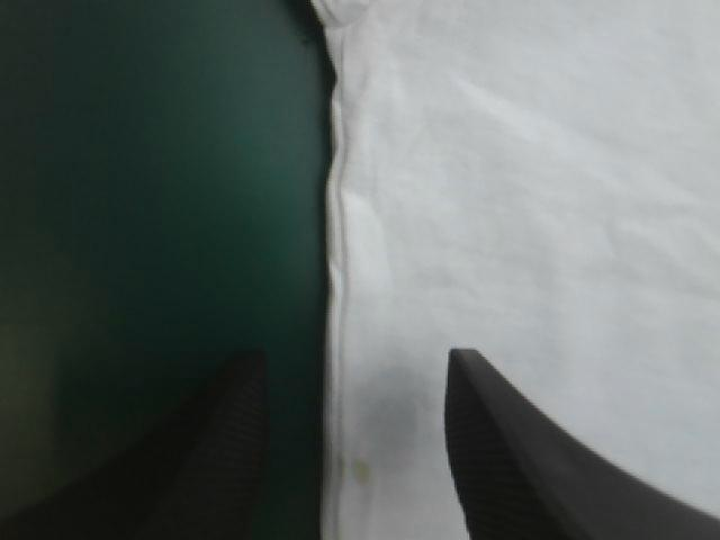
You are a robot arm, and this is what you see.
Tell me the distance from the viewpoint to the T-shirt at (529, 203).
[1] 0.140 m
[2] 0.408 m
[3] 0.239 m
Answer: 1
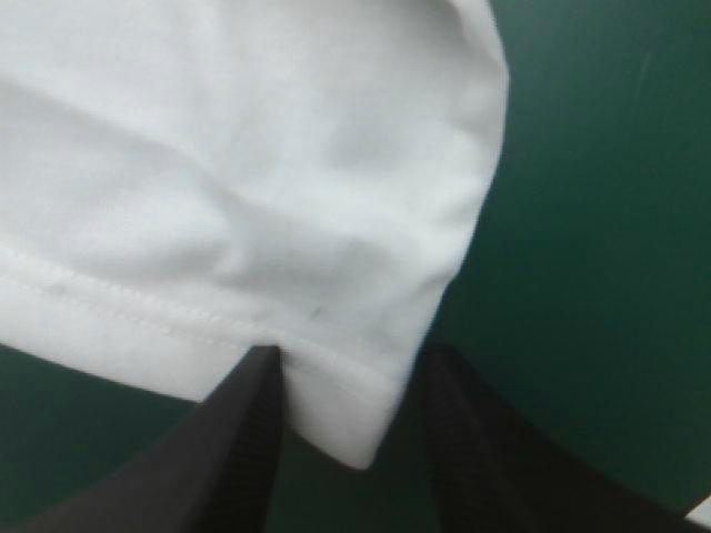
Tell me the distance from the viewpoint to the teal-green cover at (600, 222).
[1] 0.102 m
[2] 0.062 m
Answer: 1
